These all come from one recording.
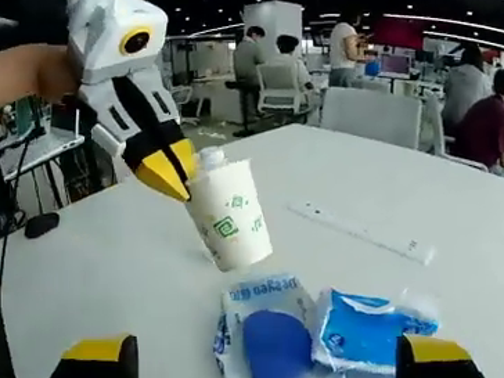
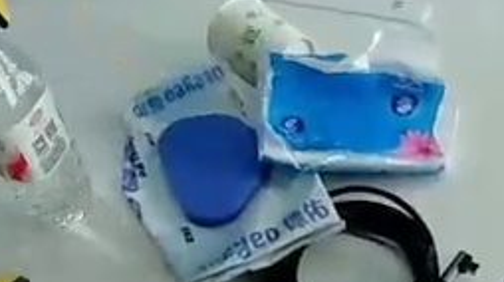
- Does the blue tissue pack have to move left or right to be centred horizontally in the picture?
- Left
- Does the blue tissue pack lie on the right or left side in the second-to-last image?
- Right
